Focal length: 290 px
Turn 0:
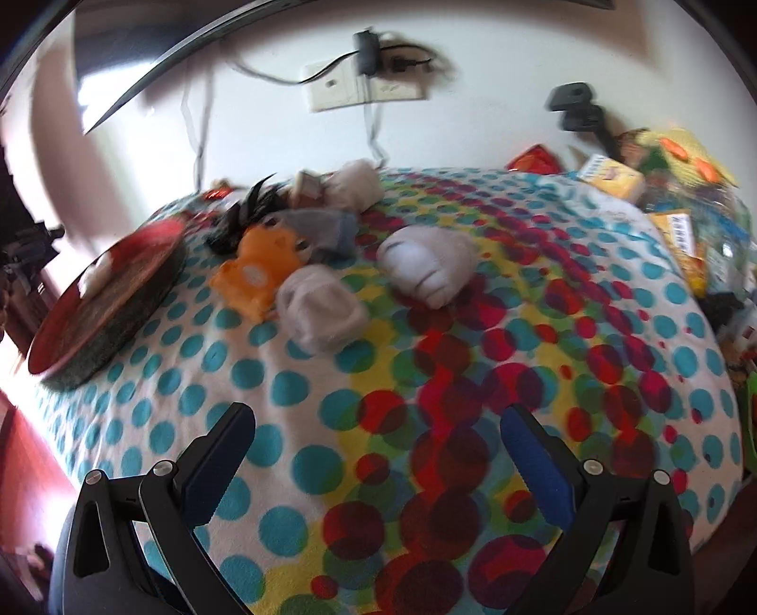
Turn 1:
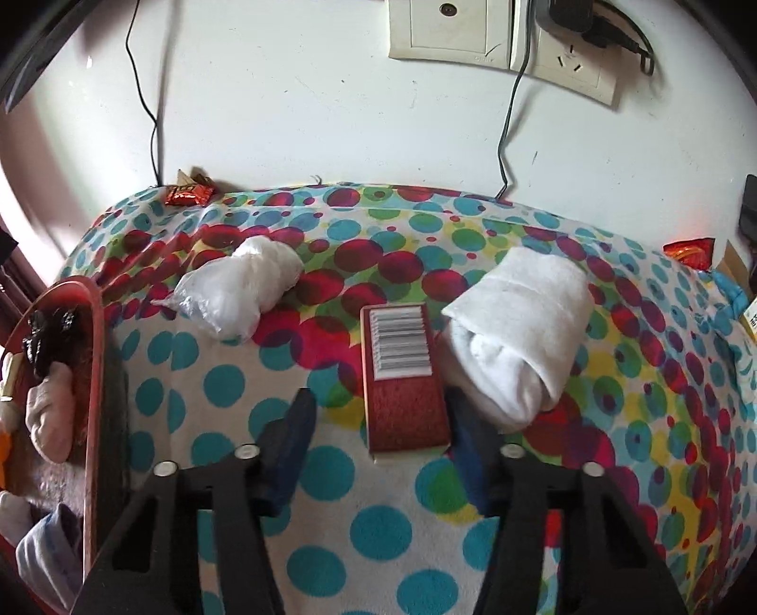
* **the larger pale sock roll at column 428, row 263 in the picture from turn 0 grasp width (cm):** 5.2
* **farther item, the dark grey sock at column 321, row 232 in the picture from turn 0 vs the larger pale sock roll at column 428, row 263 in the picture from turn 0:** dark grey sock
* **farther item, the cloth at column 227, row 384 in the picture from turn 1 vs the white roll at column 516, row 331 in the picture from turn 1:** cloth
